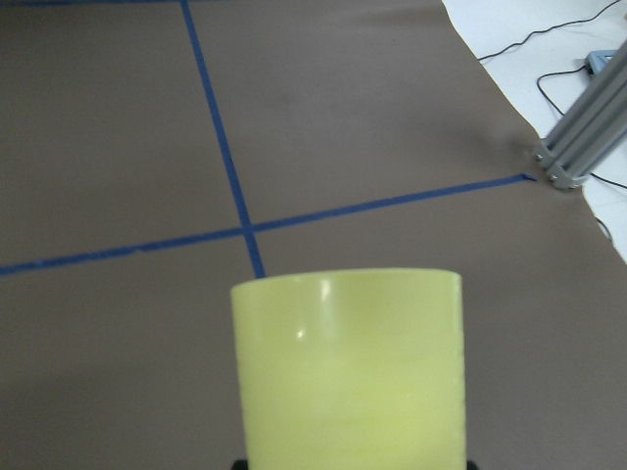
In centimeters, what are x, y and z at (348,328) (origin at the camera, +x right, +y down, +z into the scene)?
(0.7, 2.0, 9.5)

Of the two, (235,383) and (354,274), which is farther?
(235,383)

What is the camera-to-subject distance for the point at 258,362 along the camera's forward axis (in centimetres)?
10.6

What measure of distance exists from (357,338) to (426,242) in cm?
39.7

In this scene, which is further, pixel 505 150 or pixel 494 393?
pixel 505 150

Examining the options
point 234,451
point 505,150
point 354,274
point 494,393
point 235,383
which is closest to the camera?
point 354,274

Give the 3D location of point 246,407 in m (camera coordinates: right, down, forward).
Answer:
(-0.017, 0.043, 0.113)

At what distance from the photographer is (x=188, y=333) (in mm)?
385

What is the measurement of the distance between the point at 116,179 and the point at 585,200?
53.2cm

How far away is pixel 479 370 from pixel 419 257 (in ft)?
0.399

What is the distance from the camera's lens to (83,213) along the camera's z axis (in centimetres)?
43.1

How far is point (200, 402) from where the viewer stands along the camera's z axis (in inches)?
14.04

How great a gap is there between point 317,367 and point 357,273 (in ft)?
0.071

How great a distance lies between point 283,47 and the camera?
618 mm

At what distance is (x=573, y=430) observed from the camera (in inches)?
15.44

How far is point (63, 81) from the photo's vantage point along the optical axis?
0.520 metres

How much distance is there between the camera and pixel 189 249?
0.428 m

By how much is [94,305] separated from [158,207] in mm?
113

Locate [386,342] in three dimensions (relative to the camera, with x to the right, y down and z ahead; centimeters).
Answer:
(1.5, 2.3, 9.6)

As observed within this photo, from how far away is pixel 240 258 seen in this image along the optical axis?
432 millimetres

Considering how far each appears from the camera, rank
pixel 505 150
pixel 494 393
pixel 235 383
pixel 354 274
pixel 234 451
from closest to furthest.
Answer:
1. pixel 354 274
2. pixel 234 451
3. pixel 235 383
4. pixel 494 393
5. pixel 505 150

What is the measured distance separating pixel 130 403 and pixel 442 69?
57.4 cm

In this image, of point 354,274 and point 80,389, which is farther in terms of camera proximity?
point 80,389
